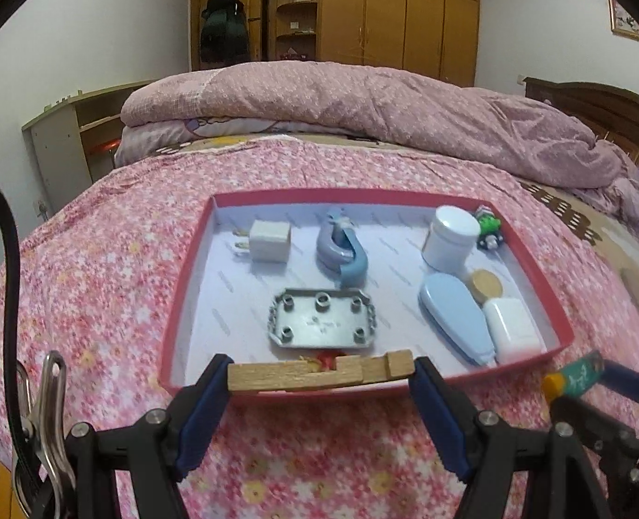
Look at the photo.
**distance camera point (431, 476)
(in cm) Roughly is fine. Say it as you would aloud.**
Twelve centimetres.

**What distance is point (289, 348) from the camera at (cm)? Roughly is fine. Say it as you would aloud.**
Seventeen centimetres.

**Give the depth of point (333, 486) relative to the camera. (in cm) Roughly is fine. Say it as you would aloud.**
Eleven centimetres.

**How far does the camera sit from point (201, 174) (cm)? Roughly is fine. Say it as you would aloud.**
Forty centimetres.

**Is the camera closer to point (132, 184) than to point (384, 319)?**
Nope.

**distance from point (384, 319) to point (289, 348) (cm)? Roughly is fine. Say it as you would aloud.**
Seven centimetres.

**I want to know how far point (471, 185) is from the camera. (in cm) Roughly is fine. Say it as you would aloud.**
Forty-three centimetres.

**What is the true 3D distance from point (471, 185) to point (333, 486) (cm)? Roughly is fine. Say it as you would aloud.**
Forty-eight centimetres.

